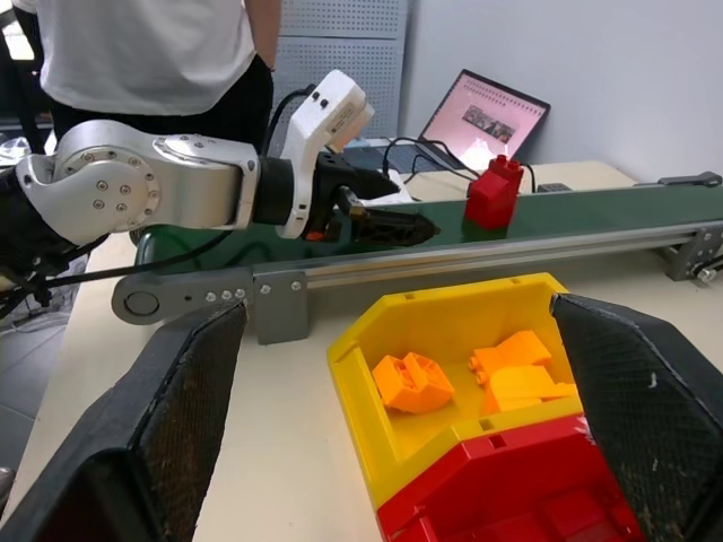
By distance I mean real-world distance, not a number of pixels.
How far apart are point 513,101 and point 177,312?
92.1cm

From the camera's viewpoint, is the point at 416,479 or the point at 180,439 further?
the point at 416,479

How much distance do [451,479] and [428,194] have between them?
514mm

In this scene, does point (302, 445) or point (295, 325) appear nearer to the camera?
point (302, 445)

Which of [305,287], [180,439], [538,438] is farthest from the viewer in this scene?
[305,287]

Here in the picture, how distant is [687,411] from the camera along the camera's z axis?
6.2 cm

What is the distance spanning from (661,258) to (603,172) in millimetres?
306

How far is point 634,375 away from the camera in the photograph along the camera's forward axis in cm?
7.3

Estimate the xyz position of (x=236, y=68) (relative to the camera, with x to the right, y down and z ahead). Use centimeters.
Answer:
(-22.7, -38.6, 83.5)

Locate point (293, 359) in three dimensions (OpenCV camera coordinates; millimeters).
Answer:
(-51, 72, 357)

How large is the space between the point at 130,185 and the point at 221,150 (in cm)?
5.9

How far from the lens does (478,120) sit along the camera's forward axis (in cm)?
108.3

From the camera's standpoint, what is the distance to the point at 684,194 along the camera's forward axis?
502 mm

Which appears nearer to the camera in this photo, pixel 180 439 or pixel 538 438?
pixel 180 439

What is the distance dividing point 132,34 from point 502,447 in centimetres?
87.9

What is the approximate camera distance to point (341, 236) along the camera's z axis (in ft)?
1.167

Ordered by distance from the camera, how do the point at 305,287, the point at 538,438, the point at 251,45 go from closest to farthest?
the point at 538,438 → the point at 305,287 → the point at 251,45

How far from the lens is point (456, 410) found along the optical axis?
0.317 metres

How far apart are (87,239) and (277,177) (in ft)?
0.402

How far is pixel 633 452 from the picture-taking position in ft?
0.240

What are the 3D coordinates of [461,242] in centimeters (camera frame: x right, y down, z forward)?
(9.1, -2.4, 38.1)

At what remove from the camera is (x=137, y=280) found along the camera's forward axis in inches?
11.57

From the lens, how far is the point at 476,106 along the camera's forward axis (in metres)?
1.097
